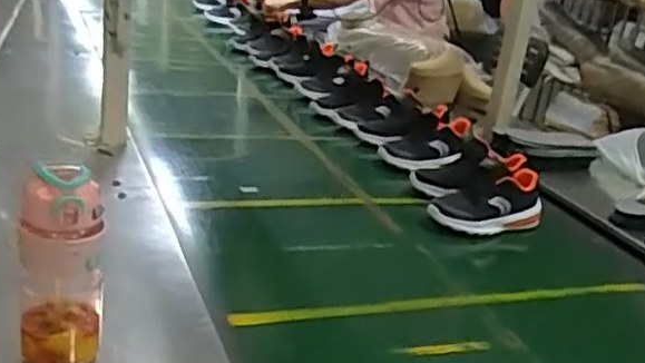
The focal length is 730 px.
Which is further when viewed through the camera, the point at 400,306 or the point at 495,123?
the point at 495,123

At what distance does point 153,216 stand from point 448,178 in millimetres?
551

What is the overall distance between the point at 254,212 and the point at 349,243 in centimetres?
17.0

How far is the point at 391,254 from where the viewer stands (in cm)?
106.4

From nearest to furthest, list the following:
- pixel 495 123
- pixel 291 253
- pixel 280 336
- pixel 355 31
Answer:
pixel 280 336
pixel 291 253
pixel 495 123
pixel 355 31

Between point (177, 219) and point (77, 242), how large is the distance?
0.45m

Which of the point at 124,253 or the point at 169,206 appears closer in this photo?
the point at 124,253

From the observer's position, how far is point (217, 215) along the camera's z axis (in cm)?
114.4

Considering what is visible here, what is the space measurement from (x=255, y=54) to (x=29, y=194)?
1.55 meters

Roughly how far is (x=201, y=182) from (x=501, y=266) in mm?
535

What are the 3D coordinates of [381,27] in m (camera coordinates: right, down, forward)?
(0.188, -0.489, 2.315)

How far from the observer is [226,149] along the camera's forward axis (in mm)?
1462

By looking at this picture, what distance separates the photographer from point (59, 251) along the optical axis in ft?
2.16

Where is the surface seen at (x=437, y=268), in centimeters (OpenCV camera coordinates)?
(16.3, 12.4, 103.6)

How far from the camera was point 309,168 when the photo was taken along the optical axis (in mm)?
1483

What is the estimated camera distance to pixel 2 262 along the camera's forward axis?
0.96 m

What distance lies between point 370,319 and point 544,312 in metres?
0.49

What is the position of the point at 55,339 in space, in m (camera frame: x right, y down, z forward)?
(-0.251, 0.148, 0.696)

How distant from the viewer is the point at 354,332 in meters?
0.88

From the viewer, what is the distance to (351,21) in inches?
92.70

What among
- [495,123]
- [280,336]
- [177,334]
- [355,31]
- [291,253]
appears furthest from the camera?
[355,31]

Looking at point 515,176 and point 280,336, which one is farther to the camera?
point 515,176

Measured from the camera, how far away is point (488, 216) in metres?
1.20
